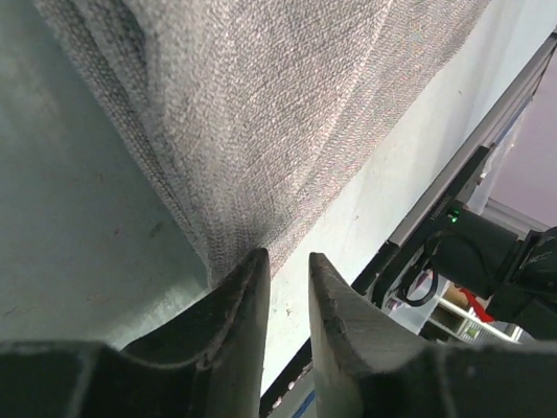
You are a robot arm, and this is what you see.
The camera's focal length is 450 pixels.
Q1. Is the cloth at (257, 59) on the gripper's line, within 4 centimeters?
[A] No [B] Yes
A1. A

